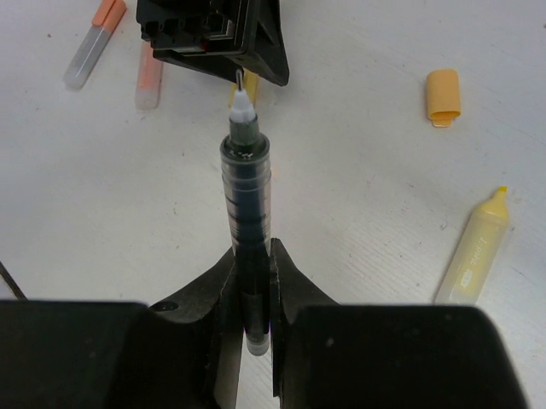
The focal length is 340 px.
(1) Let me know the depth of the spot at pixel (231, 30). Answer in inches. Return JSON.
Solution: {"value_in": 7.7}
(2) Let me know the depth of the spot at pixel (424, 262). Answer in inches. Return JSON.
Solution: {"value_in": 9.8}
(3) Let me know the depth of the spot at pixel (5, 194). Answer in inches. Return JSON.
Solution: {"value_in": 14.0}
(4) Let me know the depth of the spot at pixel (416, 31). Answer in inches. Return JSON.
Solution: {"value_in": 12.0}
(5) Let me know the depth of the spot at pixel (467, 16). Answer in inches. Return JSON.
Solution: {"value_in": 11.7}
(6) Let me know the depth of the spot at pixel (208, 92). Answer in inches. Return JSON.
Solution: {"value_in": 13.2}
